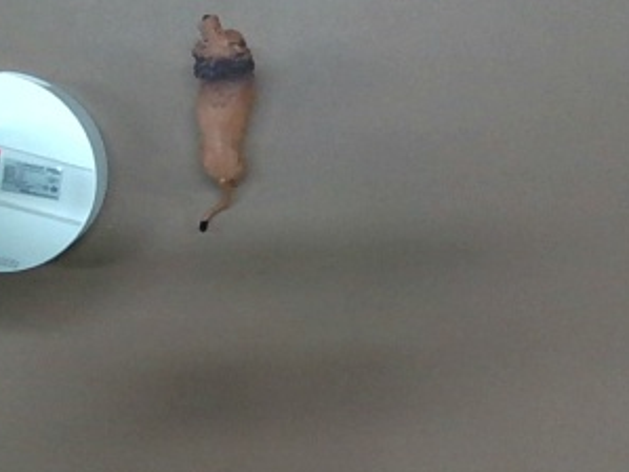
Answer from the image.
Point to the lion statue.

(224, 125)

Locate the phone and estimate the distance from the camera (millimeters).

This photo doesn't show any phone.

